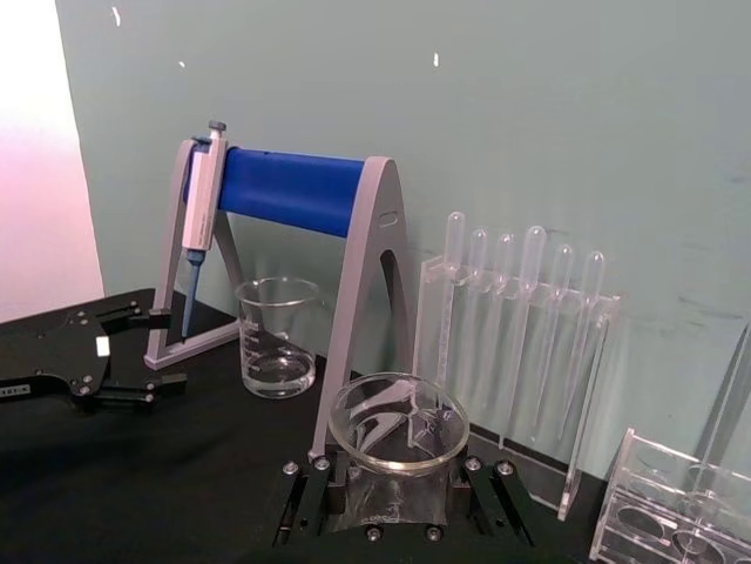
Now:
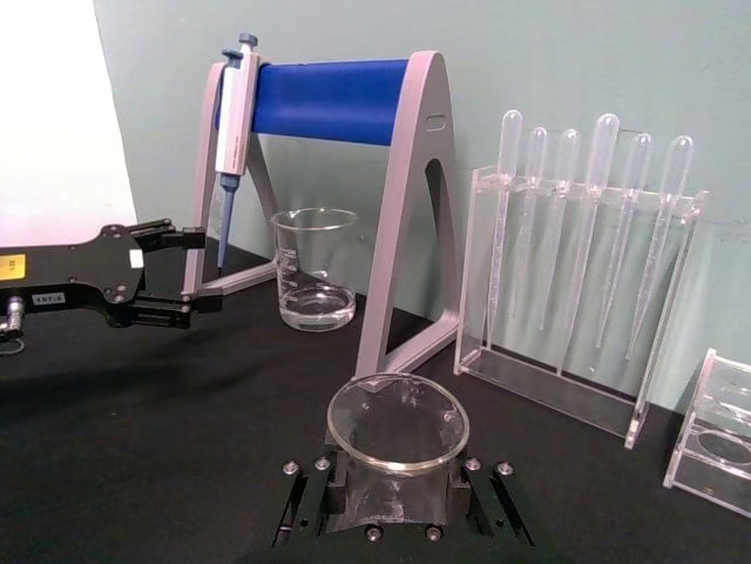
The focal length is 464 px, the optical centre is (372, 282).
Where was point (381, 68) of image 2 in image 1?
[340, 167]
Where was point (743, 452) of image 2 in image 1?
[655, 529]
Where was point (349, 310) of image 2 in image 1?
[309, 375]
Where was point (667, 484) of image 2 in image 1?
[592, 557]
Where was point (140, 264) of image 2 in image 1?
[106, 352]
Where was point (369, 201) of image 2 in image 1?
[329, 271]
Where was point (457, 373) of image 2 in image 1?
[410, 445]
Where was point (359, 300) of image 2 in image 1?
[319, 363]
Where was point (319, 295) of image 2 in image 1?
[281, 360]
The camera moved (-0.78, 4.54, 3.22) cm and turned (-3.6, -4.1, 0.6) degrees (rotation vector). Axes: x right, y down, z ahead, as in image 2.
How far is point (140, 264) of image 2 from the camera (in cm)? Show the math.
Match in image 1: (106, 352)
Lens distortion: small
Corrected for the turn = (106, 352) rotated by (3.6, 4.1, -0.6) degrees = (151, 323)
Shift in y = 323 - 264 = 59 px
Pixels from centre = 323 - 282 = 41 px
Depth = (focal length * move down - pixels from centre * move ahead) / shift = (464 * 4.54 - 41 * 3.22) / 59 = (2106.56 - 132.02) / 59 = 1974.54 / 59 = 33.5 cm
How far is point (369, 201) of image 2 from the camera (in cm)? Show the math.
Match in image 1: (329, 271)
Lens distortion: small
Corrected for the turn = (329, 271) rotated by (3.6, 4.1, -0.6) degrees = (362, 242)
Shift in y = 242 - 201 = 41 px
Pixels from centre = 242 - 282 = -40 px
Depth = (focal length * move down - pixels from centre * move ahead) / shift = (464 * 4.54 - (-40) * 3.22) / 41 = (2106.56 - (-128.8)) / 41 = 2235.36 / 41 = 54.5 cm
